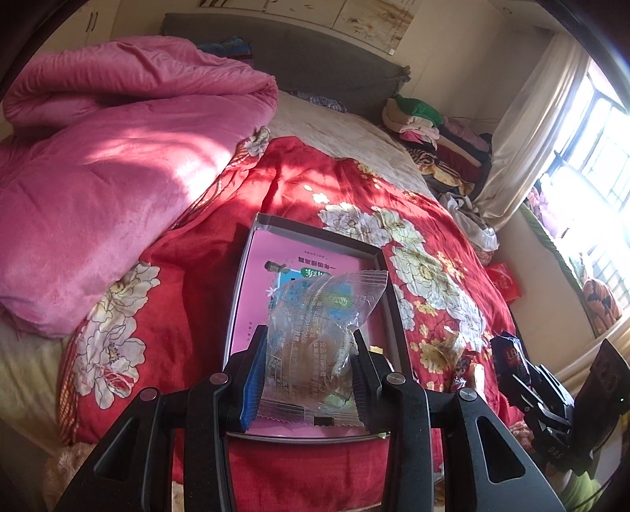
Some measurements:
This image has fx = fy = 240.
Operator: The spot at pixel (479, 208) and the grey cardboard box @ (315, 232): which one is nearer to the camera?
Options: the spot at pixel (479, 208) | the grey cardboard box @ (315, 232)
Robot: the grey cardboard box @ (315, 232)
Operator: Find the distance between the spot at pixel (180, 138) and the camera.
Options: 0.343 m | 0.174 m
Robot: 0.343 m
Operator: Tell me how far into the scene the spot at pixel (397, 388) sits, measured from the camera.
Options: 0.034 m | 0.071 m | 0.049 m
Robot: 0.071 m
